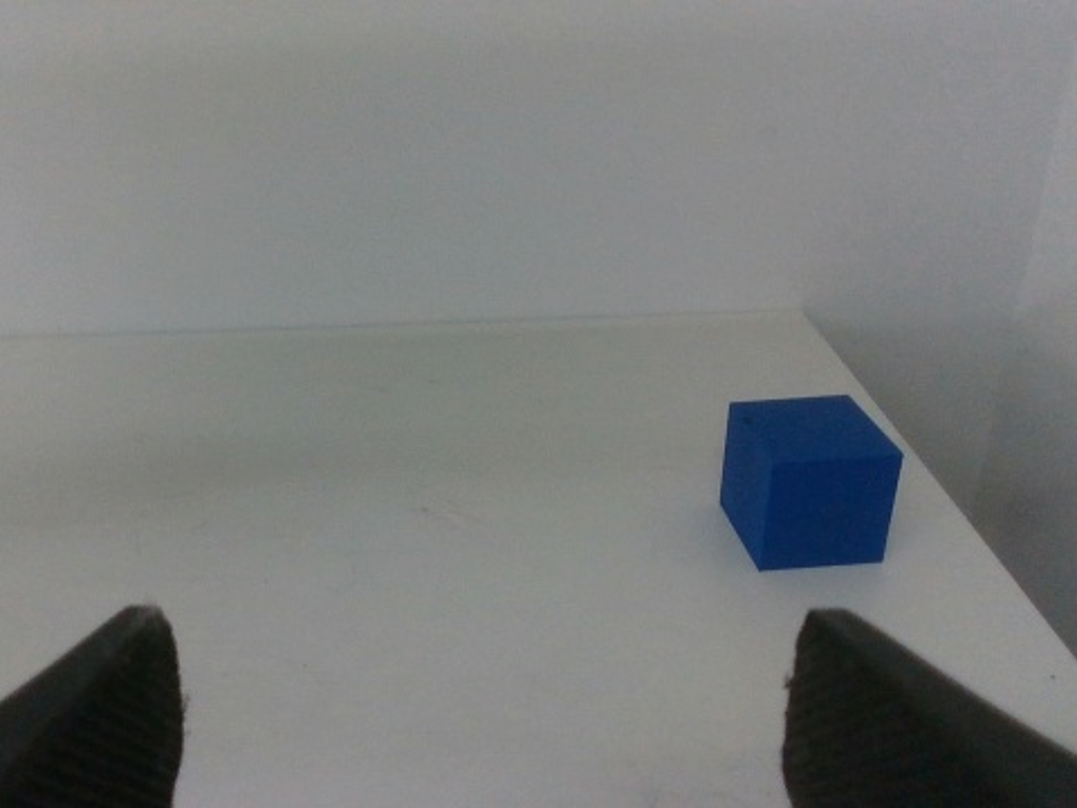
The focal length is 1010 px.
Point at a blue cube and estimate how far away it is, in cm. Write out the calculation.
Position in the image: (808, 456)
Edges: (720, 488), (899, 476)
Apparent span = sqrt((899 - 720)^2 + (488 - 476)^2) = 179 px
Actual span: about 7.1 cm
Distance = focal length * actual span / apparent span = 1010 * 7.1 / 179 = 40.1 cm
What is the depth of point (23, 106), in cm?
60.2
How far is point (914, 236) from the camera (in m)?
0.62
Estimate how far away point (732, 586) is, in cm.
39.5
